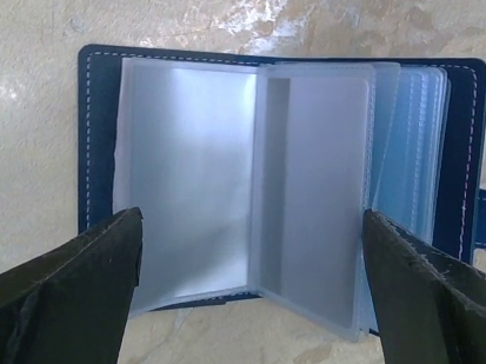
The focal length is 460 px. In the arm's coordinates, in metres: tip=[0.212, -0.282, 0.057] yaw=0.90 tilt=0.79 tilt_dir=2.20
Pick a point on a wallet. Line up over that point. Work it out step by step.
Wallet: pixel (253, 160)
Going straight down, the gripper lands at: (230, 197)
Offset right in the image ≈ 0.010 m
Offset up in the image ≈ 0.014 m
Image right, in the arm's axes = (cos(yaw), sin(yaw)) = (cos(0.90), sin(0.90)) = (0.622, 0.783)
Image up, in the arm's axes = (-sin(yaw), cos(yaw)) = (-0.783, 0.622)
Move = offset right × image right + offset up × image up = 0.010 × (0.622, 0.783) + 0.014 × (-0.783, 0.622) = (-0.005, 0.017) m
Goal = tip + move = (0.212, -0.282) + (-0.005, 0.017) = (0.207, -0.265) m
Length of the move = √((-0.005)² + 0.017²) = 0.018 m
Lined up before the move (within 0.02 m)? 0.018 < 0.02, so yes
